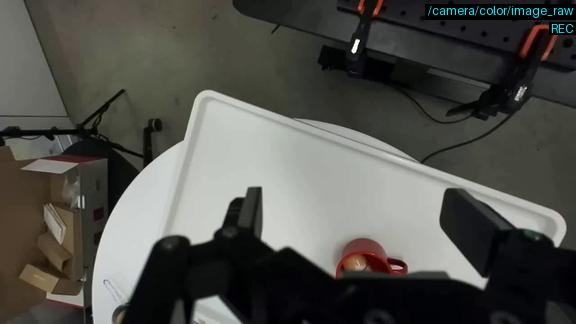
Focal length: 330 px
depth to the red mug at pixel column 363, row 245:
57 cm
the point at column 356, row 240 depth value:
61 cm
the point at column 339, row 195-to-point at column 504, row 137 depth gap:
66 cm
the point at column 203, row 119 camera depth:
66 cm
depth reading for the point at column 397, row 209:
59 cm
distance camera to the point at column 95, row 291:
81 cm
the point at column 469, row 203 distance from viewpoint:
14 cm
